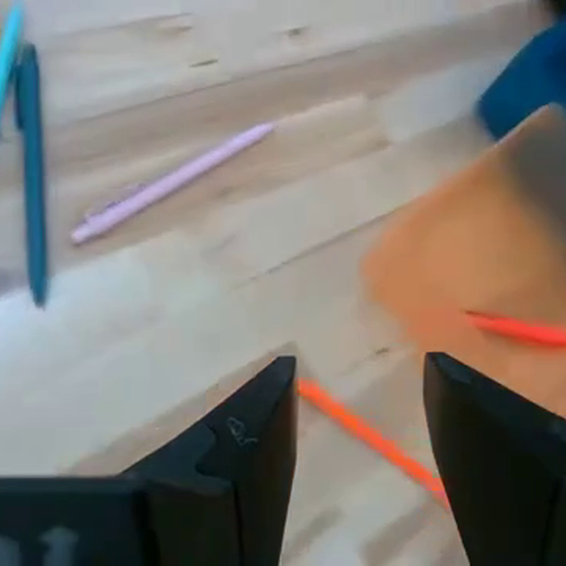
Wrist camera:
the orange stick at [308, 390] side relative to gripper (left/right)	Left.
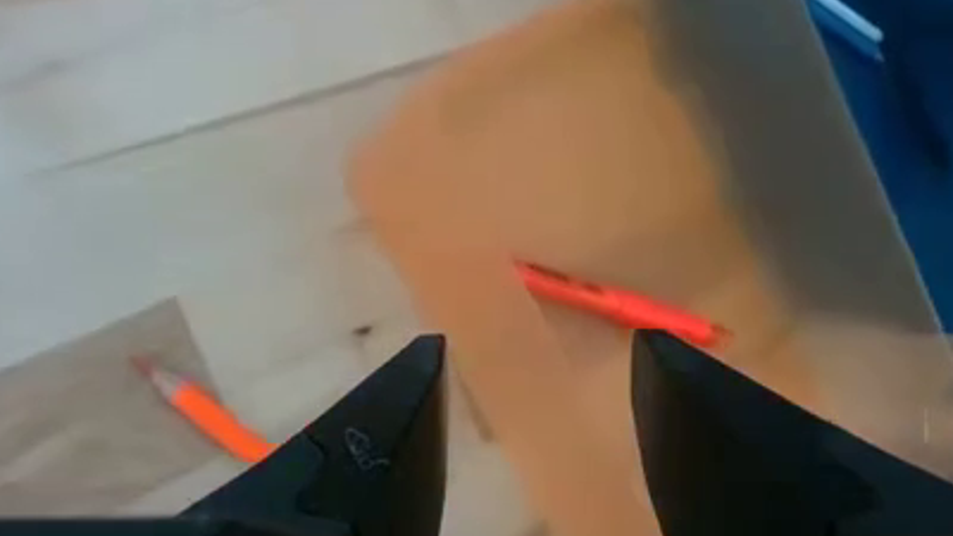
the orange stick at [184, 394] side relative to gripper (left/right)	Left.
